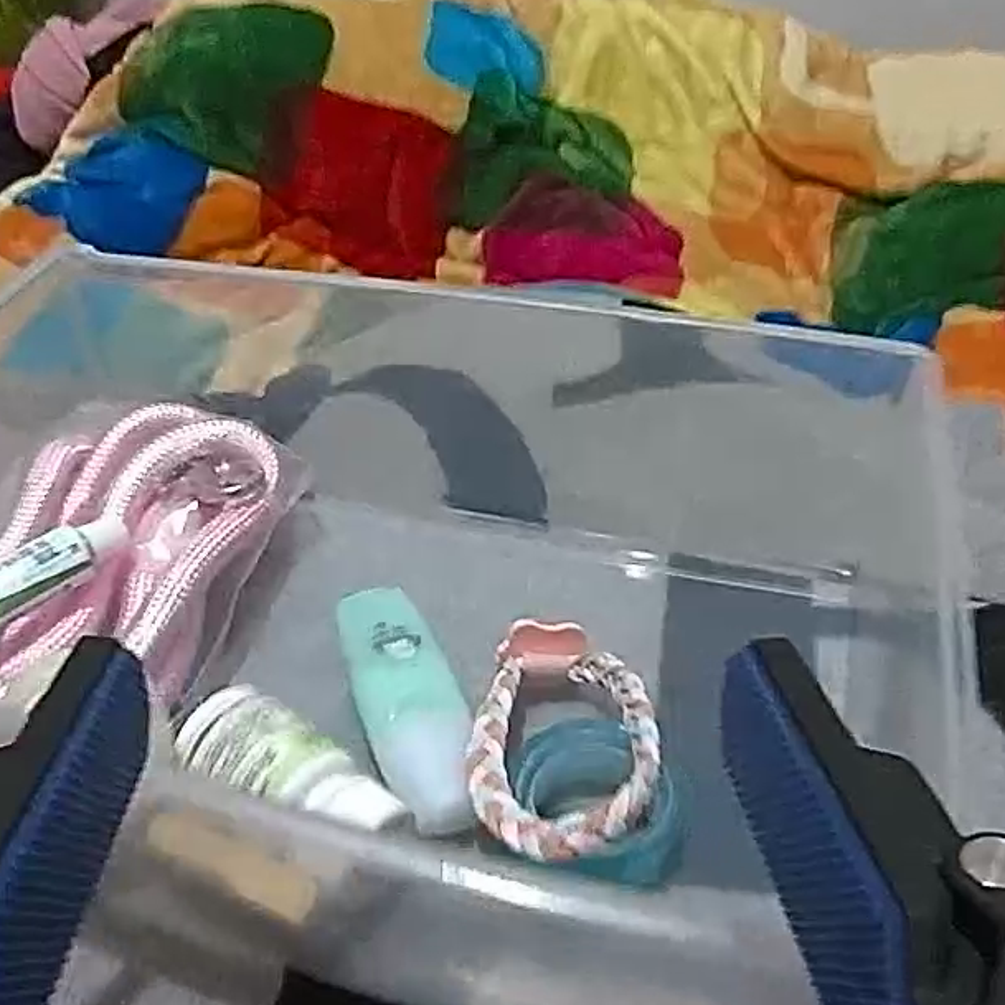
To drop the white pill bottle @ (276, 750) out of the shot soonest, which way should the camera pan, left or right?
Right.
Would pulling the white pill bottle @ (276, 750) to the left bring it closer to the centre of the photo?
No.
